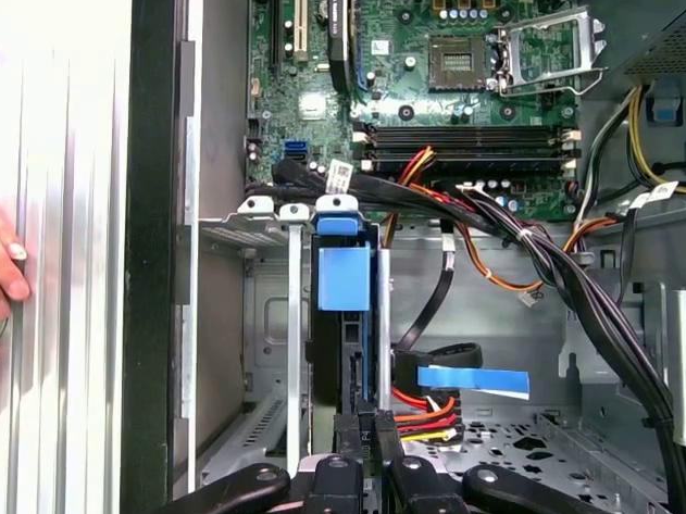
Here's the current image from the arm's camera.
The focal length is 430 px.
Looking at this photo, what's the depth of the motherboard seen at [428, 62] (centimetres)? Around 32.4cm.
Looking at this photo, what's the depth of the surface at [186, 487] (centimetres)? Around 16.9cm.
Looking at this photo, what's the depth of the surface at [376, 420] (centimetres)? Around 14.9cm.
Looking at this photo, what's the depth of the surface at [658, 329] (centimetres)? Around 23.5cm.
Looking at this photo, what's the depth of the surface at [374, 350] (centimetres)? Around 19.0cm.
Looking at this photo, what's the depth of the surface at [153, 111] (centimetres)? Around 16.9cm.
